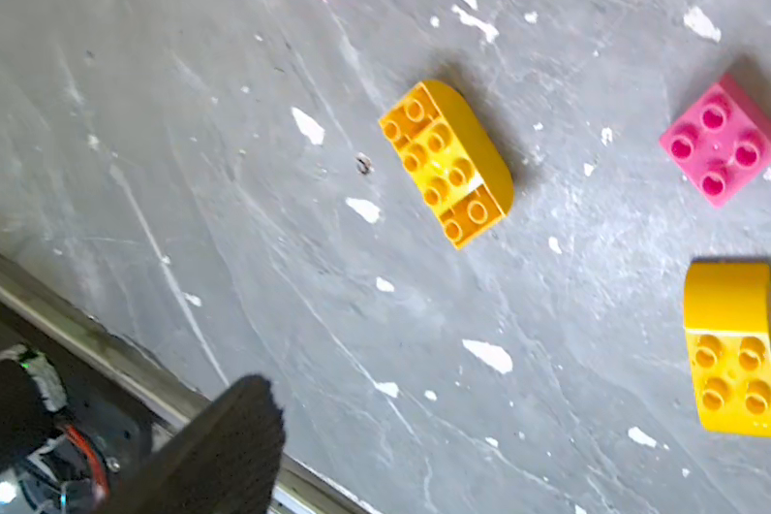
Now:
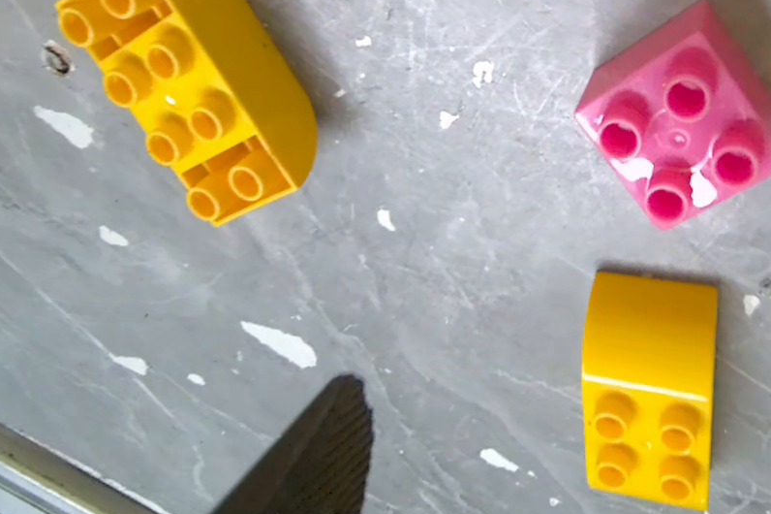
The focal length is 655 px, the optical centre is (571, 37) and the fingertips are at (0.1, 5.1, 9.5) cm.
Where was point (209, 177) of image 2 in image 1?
[456, 213]
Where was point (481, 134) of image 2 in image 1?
[609, 175]
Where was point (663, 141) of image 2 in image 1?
[706, 149]
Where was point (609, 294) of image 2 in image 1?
[698, 277]
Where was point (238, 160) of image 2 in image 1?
[473, 198]
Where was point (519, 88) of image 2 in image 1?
[629, 142]
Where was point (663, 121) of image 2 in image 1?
[705, 137]
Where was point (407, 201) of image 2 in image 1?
[567, 229]
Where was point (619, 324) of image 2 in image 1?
[704, 288]
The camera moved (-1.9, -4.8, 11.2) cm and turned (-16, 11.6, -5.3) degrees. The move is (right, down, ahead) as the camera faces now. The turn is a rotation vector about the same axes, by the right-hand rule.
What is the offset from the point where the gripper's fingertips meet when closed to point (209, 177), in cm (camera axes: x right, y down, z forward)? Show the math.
Same point in image 1: (456, 213)
Lens distortion: small
Without the rotation = (456, 213) rotated by (16, -11.6, 5.3) degrees = (310, 13)
Parallax in y = 13 - 177 = -164 px
Pixels from centre = 13 - 37 = -24 px
Depth = (focal length * move down - pixels from centre * move ahead) / parallax = (655 * (-4.8) - (-24) * 11.2) / (-164) = (-3144 - (-268.8)) / (-164) = -2875.2 / (-164) = 17.5 cm
Right of the camera ~ -9.7 cm
Down from the camera ~ 3.5 cm
From the fingertips = (right, down, depth) - fingertips = (-9.7, 3.5, 17.5) - (0.1, 5.1, 9.5) = (-9.8, -1.6, 8.0) cm
Would the fingertips close on that exact spot? no
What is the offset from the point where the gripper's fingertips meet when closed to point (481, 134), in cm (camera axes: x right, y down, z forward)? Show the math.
Same point in image 1: (609, 175)
Lens distortion: small
Without the rotation = (609, 175) rotated by (16, -11.6, 5.3) degrees = (471, -13)
Parallax in y = -13 - 134 = -147 px
Pixels from centre = -13 - 37 = -50 px
Depth = (focal length * move down - pixels from centre * move ahead) / parallax = (655 * (-4.8) - (-50) * 11.2) / (-147) = (-3144 - (-560)) / (-147) = -2584 / (-147) = 17.6 cm
Right of the camera ~ -2.4 cm
Down from the camera ~ 2.4 cm
From the fingertips = (right, down, depth) - fingertips = (-2.4, 2.4, 17.6) - (0.1, 5.1, 9.5) = (-2.5, -2.7, 8.1) cm
Would the fingertips close on that exact spot? no
